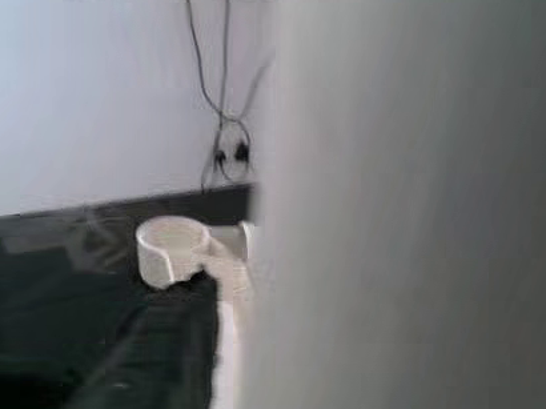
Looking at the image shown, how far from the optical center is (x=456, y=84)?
0.05 meters

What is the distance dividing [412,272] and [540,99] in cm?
2.0

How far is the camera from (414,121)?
51mm

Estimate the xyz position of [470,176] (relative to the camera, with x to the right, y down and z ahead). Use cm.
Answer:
(1.9, -0.3, 5.1)

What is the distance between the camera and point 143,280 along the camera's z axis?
48.6 cm

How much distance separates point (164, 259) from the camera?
48.3 cm

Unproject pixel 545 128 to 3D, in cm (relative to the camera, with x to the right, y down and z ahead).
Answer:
(2.4, -0.7, 4.7)

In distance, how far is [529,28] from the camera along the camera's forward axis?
0.156 ft

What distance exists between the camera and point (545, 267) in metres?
0.05

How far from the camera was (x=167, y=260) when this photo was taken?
1.586 feet

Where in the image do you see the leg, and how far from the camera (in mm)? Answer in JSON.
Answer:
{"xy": [474, 251], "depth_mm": 52}

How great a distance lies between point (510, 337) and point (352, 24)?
0.04 metres

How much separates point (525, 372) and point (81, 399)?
50 mm

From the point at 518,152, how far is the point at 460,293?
15 mm

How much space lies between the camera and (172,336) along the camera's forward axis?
2.97 inches
